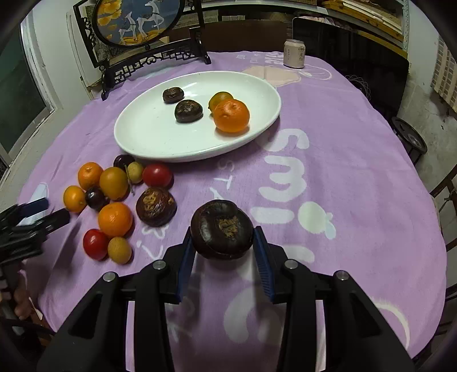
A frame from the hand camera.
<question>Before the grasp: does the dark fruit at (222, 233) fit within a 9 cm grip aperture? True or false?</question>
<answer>True</answer>
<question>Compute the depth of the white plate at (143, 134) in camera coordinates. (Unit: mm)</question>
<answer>237 mm</answer>
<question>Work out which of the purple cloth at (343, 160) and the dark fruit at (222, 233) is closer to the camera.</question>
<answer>The dark fruit</answer>
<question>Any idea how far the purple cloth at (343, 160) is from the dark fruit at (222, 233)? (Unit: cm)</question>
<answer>17.8 cm</answer>
